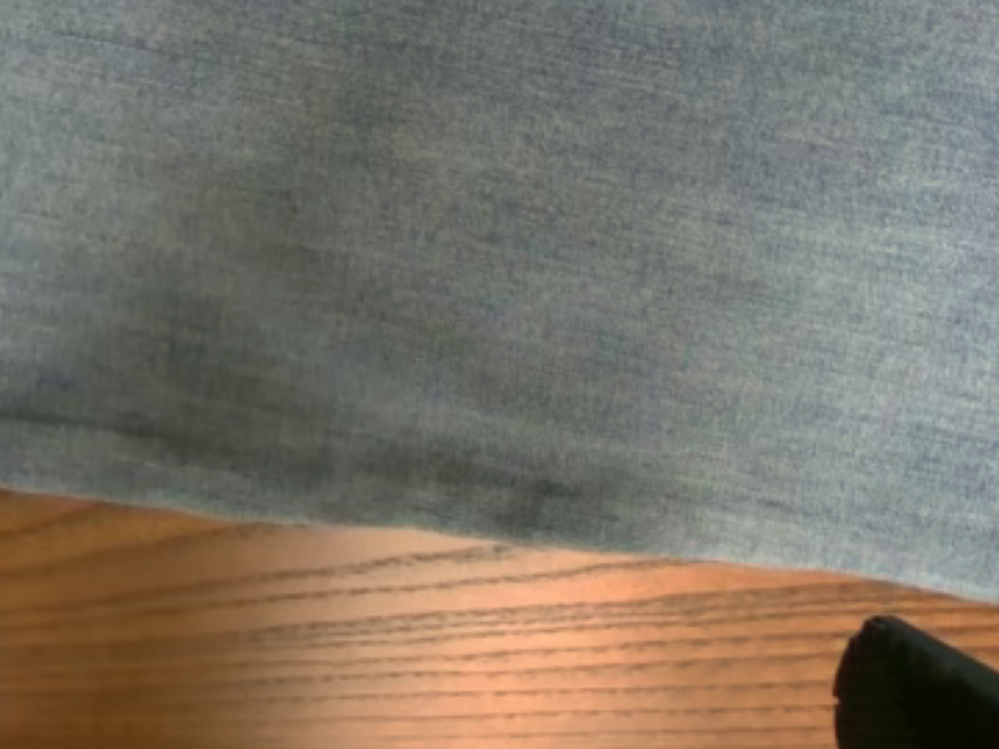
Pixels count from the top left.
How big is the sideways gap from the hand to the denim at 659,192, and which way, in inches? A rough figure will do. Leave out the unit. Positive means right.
2
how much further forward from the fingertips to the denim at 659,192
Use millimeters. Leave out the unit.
112
